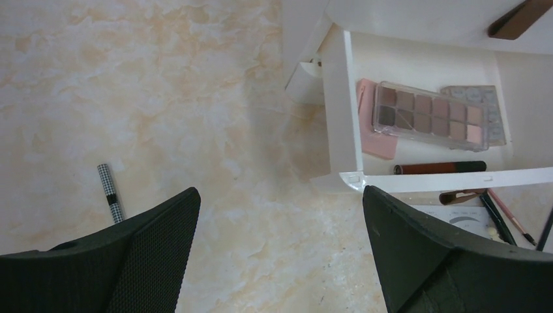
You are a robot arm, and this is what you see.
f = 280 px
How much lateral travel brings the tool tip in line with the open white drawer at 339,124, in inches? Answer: Right by 2.0 inches.
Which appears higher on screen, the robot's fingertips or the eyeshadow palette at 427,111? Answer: The eyeshadow palette at 427,111.
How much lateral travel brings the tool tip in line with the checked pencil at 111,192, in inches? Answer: Left by 7.3 inches.
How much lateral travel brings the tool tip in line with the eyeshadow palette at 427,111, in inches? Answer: Right by 6.0 inches.
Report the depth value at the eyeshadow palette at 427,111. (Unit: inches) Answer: Approx. 11.5 inches.
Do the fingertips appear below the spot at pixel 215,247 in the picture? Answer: No.
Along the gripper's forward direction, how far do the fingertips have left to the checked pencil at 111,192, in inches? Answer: Approx. 3.3 inches.
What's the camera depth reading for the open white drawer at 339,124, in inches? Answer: Approx. 9.8 inches.
